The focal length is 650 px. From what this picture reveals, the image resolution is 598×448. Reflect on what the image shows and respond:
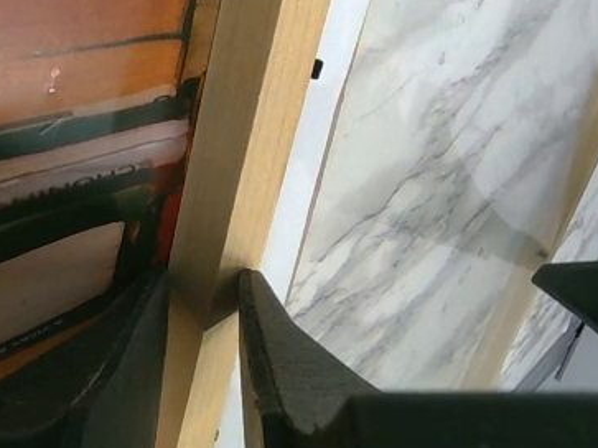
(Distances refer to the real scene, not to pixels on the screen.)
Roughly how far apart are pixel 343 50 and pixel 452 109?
89mm

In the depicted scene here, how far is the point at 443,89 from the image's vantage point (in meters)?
0.23

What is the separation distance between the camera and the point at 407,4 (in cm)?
18.5

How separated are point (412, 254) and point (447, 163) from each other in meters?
0.04

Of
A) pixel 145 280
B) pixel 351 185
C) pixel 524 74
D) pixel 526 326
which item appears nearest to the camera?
pixel 145 280

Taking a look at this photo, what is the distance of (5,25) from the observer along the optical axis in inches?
3.62

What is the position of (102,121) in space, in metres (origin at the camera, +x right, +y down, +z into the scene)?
(-0.036, -0.019, 0.115)

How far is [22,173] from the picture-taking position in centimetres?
10.6

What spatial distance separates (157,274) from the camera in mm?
138

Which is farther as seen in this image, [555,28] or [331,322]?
[555,28]

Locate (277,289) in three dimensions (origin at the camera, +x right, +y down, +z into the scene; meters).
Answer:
(-0.007, 0.019, 0.194)

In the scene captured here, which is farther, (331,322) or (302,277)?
(331,322)

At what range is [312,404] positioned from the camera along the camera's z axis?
0.08 metres

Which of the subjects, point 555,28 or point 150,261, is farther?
point 555,28

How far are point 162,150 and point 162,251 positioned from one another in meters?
0.03

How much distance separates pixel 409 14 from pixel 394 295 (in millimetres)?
133

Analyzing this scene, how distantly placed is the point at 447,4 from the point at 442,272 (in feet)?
0.50

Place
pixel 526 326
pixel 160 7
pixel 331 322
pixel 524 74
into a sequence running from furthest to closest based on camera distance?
pixel 526 326
pixel 524 74
pixel 331 322
pixel 160 7

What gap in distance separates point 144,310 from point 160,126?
0.121ft

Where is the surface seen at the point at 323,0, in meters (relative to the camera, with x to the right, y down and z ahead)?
(0.005, -0.045, 0.129)

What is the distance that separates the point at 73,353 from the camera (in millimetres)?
92

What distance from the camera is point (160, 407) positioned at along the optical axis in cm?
16.3

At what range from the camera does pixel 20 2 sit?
92mm
